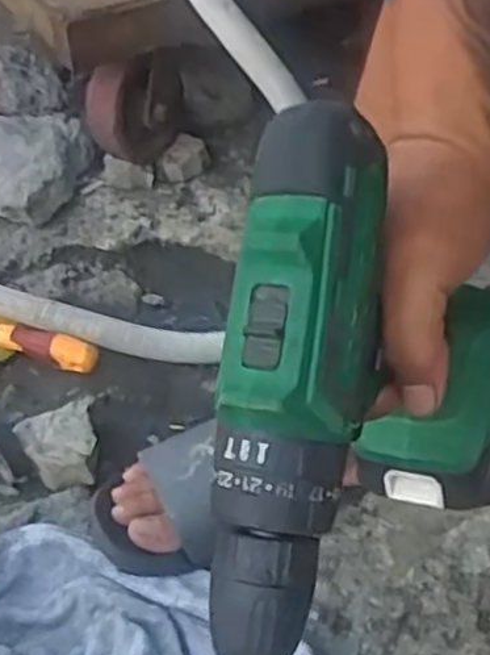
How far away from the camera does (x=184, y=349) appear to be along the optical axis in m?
0.873

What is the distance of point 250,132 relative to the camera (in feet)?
3.842

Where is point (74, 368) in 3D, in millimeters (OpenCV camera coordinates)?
(-173, 43, 850)

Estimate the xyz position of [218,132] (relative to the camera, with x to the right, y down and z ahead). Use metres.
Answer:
(-0.037, -0.259, 1.173)

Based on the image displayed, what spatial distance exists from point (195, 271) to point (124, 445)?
282 millimetres

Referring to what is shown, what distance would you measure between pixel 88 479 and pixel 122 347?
0.193 meters

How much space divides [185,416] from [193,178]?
14.90 inches

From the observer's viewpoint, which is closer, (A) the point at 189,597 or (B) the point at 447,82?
(B) the point at 447,82

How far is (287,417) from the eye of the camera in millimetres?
275

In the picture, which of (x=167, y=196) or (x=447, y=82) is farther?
(x=167, y=196)

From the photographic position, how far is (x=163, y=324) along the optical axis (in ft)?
3.144

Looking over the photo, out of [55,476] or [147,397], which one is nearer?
[55,476]

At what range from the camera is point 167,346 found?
873 mm

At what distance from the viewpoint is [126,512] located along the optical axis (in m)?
0.634

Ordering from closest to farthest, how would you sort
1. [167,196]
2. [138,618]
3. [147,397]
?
[138,618] → [147,397] → [167,196]

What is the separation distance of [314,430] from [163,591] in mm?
354

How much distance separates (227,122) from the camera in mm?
1185

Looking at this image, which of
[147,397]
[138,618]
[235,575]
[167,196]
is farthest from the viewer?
[167,196]

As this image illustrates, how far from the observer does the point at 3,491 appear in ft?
2.409

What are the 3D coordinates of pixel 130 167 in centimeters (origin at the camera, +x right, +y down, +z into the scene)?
(-14.3, -19.5, 107.5)

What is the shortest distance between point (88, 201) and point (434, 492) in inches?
29.44

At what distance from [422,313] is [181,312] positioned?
0.661 metres

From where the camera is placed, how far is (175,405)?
0.831m
